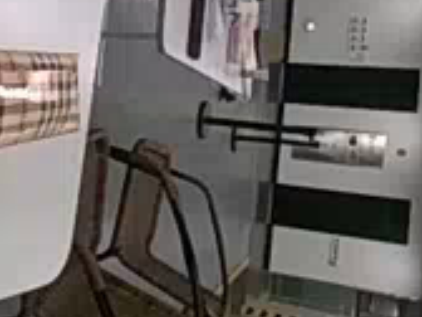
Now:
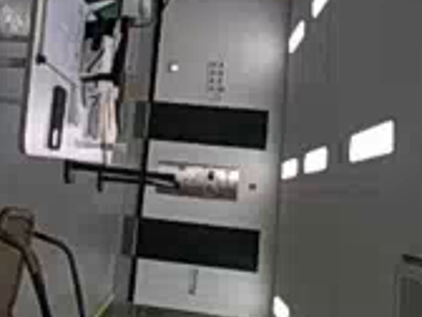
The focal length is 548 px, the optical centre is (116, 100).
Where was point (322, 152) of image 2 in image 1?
out of view
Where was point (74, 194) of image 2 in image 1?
[206, 152]
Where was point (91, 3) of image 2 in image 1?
out of view
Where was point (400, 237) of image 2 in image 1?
out of view
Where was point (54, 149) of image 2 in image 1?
[193, 58]
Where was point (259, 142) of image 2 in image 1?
[410, 104]
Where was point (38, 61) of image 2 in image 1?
out of view
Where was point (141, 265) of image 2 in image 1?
[277, 233]
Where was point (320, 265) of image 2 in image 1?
out of view
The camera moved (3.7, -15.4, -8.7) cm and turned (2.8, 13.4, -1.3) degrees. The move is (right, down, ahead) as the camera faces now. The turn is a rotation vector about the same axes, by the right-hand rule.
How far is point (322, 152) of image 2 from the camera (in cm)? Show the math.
In image 1: out of view, so can't triangulate
Depth by eye ~ 688.2 cm
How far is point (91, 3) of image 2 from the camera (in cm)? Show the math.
In image 1: out of view, so can't triangulate
Depth by eye ~ 159.2 cm
